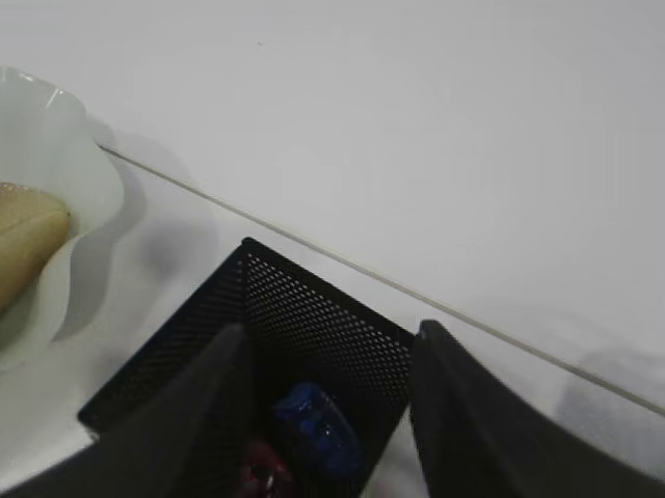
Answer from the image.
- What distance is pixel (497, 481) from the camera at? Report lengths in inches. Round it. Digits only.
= 3
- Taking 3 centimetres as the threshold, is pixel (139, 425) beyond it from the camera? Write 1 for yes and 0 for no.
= 1
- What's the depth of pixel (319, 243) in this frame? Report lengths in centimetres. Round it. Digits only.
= 31
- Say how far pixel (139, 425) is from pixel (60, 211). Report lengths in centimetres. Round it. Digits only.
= 21
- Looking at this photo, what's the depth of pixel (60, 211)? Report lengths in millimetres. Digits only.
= 252
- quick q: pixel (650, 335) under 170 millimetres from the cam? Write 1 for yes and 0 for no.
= 0
